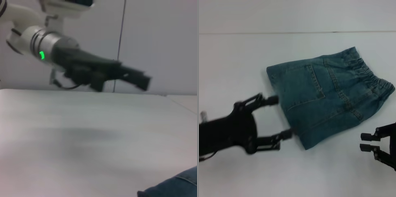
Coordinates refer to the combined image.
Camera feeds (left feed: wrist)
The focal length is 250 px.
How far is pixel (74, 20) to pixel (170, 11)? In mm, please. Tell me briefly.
A straight line from pixel (74, 20) to pixel (170, 11) would be 329 millimeters long.
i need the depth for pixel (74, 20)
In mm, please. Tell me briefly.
The camera sees pixel (74, 20) at a depth of 820 millimeters.
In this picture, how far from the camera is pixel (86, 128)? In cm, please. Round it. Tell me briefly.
The camera sees pixel (86, 128) at a depth of 60 centimeters.
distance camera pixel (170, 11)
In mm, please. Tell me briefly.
From the lens, pixel (170, 11) is about 856 millimeters away.
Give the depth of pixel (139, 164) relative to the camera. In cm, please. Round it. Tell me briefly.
Pixel (139, 164) has a depth from the camera of 46 centimeters.
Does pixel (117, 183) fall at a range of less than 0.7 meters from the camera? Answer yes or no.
yes
